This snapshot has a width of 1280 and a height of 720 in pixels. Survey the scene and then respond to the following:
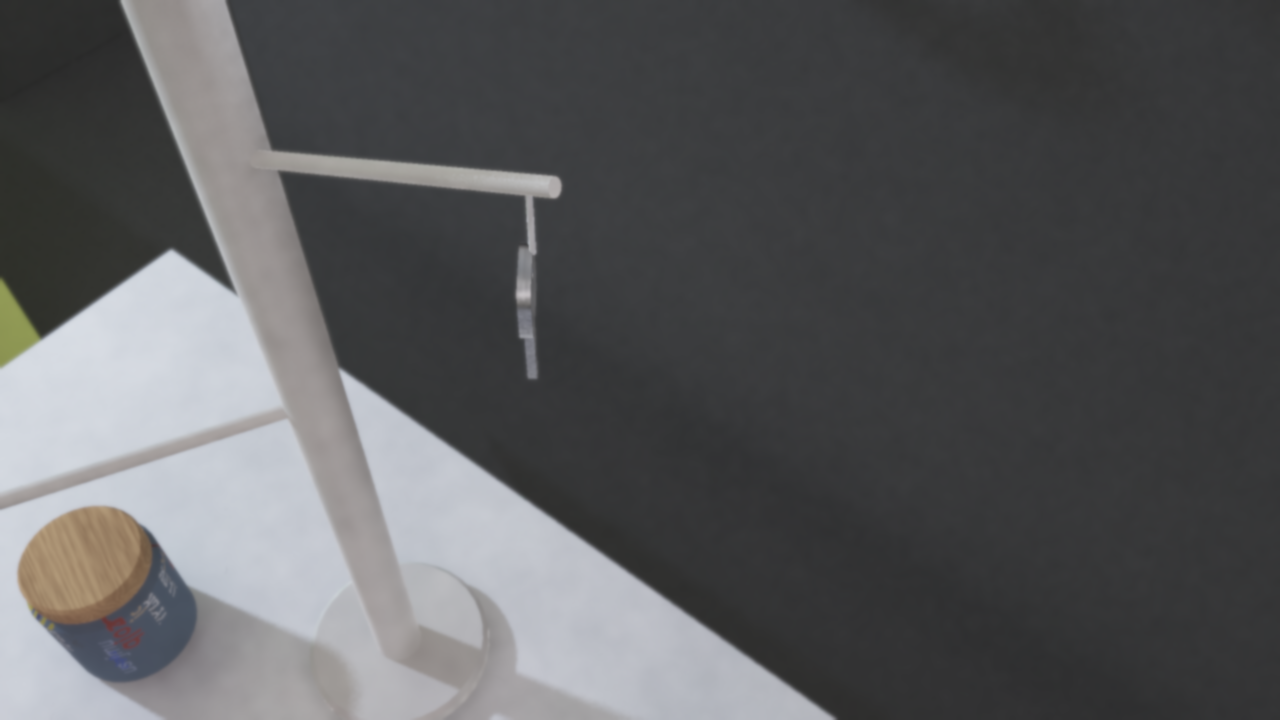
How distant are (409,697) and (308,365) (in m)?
0.285

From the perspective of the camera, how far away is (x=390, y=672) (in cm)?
63.1

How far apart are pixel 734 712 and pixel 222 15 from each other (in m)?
0.485

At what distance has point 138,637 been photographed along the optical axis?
60.0 cm

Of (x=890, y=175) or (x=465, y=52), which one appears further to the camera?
(x=465, y=52)

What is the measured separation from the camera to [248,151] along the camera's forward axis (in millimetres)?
330

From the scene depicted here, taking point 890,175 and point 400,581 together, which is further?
point 400,581

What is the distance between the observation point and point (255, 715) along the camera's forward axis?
0.627 m

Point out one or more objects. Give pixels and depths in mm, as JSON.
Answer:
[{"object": "jar", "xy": [107, 593], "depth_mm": 569}]

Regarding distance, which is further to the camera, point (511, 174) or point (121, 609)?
point (121, 609)

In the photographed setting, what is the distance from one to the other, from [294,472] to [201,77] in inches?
18.20

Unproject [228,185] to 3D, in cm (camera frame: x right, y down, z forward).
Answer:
(-12.7, -5.4, 33.5)

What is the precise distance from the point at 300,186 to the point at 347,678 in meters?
0.450

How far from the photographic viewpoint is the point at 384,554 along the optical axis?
54.2 centimetres

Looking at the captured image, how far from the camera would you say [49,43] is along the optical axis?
2.241 metres

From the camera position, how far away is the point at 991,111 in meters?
0.449

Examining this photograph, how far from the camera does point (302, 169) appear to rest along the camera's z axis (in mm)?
321

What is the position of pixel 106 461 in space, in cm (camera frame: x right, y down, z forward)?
(-20.1, 3.8, 40.9)
